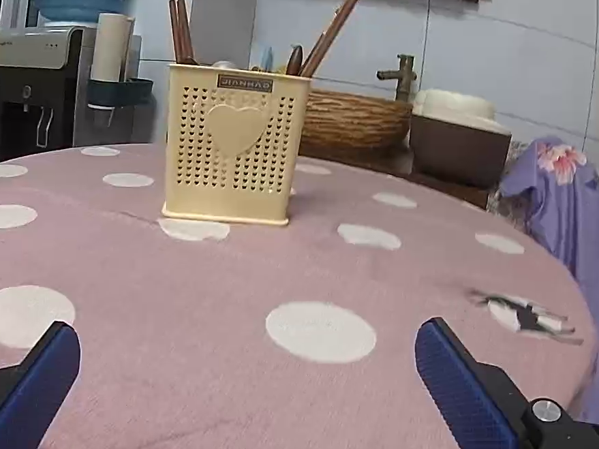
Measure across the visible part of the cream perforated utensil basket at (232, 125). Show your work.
Physical size ≈ 12.9 cm
Edge pixels: (167, 140), (297, 152)
Apparent size = sqrt((297 - 167)^2 + (152 - 140)^2) = 131 px
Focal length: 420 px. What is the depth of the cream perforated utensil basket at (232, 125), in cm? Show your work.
Distance from the camera = focal length * physical size / apparent size = 420 * 12.9 / 131 = 41.4 cm
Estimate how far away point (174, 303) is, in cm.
26.9
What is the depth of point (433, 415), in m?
0.181
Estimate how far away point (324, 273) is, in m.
0.336
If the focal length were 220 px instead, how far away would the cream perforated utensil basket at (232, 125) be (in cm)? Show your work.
Distance from the camera = focal length * physical size / apparent size = 220 * 12.9 / 131 = 21.7 cm
